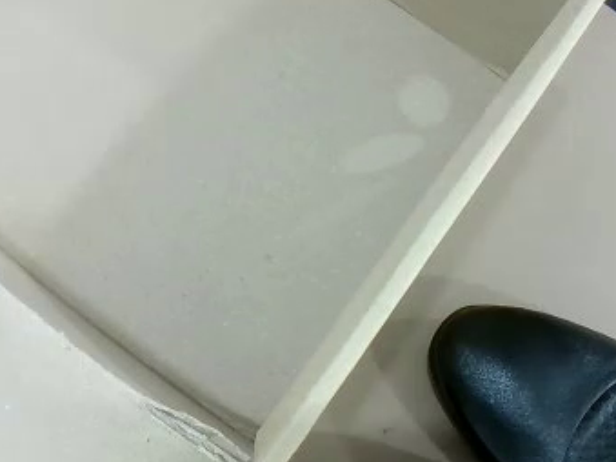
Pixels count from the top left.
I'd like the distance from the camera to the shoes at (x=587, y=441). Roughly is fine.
Approximately 22 cm.
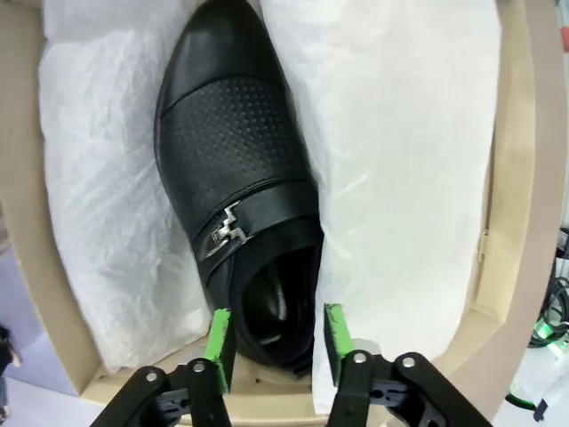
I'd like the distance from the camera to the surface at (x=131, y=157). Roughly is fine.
Approximately 21 cm.
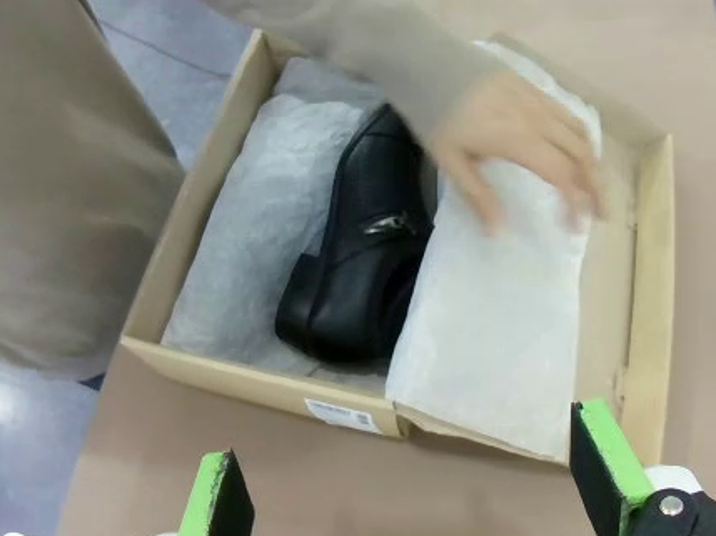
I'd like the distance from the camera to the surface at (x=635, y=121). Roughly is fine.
Approximately 56 cm.
